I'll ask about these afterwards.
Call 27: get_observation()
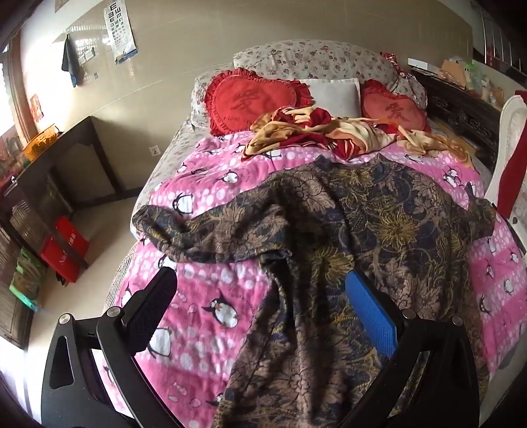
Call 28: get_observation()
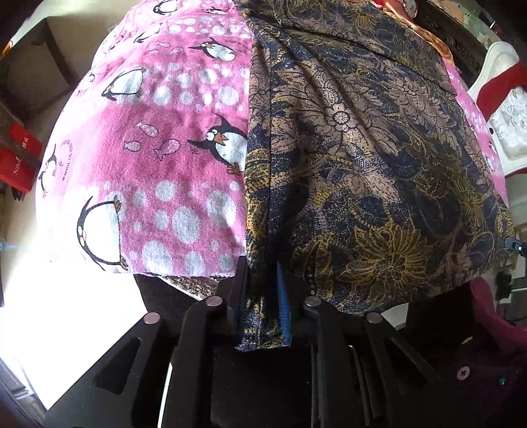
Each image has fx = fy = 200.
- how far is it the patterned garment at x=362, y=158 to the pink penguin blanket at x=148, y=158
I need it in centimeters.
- A string stretched from the patterned garment at x=362, y=158 to the pink penguin blanket at x=148, y=158 would measure 16cm.
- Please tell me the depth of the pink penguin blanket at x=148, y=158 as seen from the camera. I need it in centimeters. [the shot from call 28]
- From where the picture was taken, the pink penguin blanket at x=148, y=158 is about 12cm away.
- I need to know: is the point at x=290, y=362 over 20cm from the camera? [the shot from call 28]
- nope
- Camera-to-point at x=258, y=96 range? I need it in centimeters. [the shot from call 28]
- Measured from the camera, the point at x=258, y=96 is 15cm away.
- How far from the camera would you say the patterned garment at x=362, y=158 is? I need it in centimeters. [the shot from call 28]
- The z-distance from the camera to the patterned garment at x=362, y=158 is 15cm.
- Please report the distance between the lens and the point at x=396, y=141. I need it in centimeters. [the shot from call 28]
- In camera coordinates, the point at x=396, y=141 has a depth of 16cm.
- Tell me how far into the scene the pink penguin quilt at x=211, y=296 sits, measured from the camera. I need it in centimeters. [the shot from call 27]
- The pink penguin quilt at x=211, y=296 has a depth from the camera of 27cm.
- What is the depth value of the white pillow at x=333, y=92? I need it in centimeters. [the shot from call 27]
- The white pillow at x=333, y=92 appears at a camera distance of 72cm.
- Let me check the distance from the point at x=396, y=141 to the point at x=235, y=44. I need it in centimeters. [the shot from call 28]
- The Euclidean distance from the point at x=396, y=141 to the point at x=235, y=44 measures 21cm.
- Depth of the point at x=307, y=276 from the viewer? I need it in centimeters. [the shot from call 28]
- Seen from the camera, the point at x=307, y=276 lies at a depth of 12cm.
